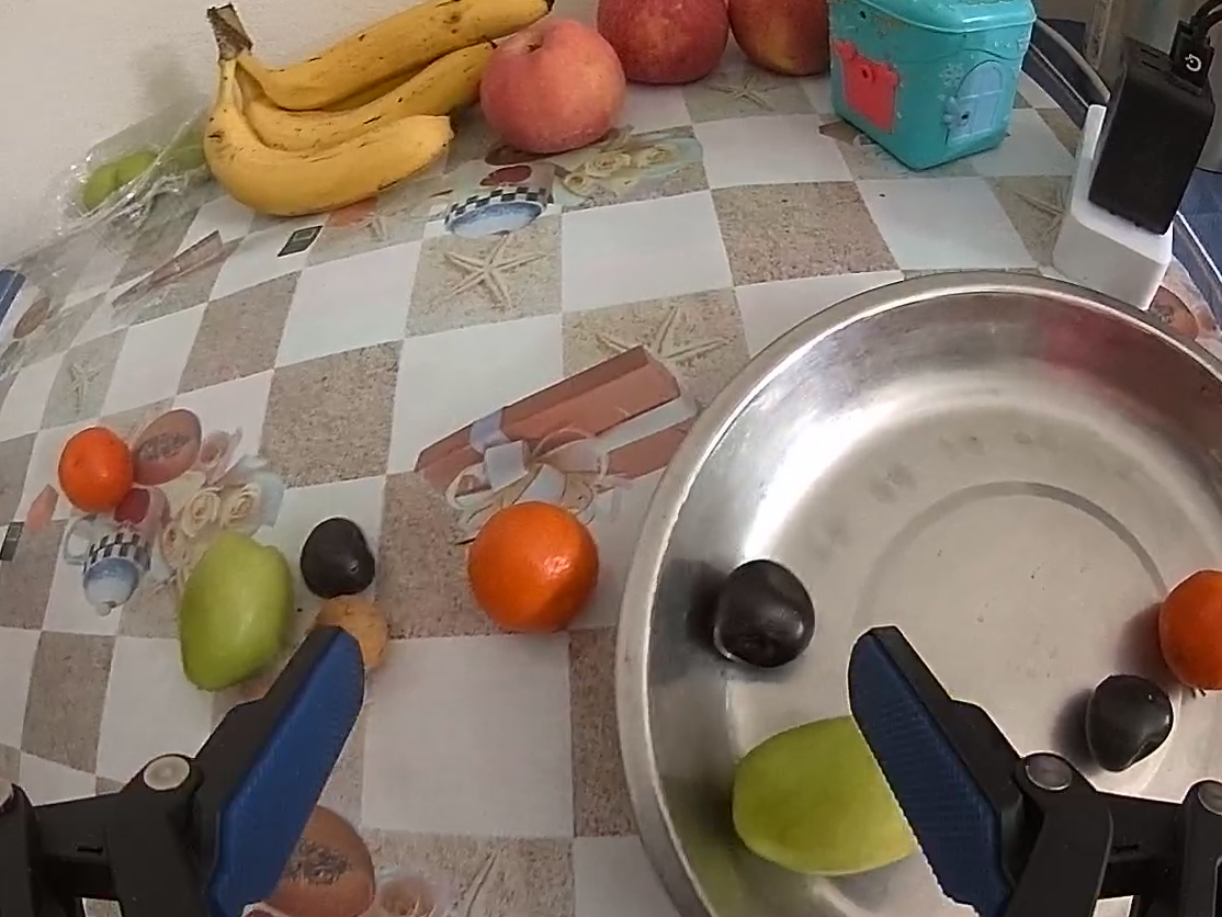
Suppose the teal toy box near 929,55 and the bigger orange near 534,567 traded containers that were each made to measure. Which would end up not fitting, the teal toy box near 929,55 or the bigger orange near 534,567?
The teal toy box
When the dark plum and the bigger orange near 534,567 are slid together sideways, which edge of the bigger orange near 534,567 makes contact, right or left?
Left
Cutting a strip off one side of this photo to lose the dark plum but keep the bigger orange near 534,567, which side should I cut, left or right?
Left
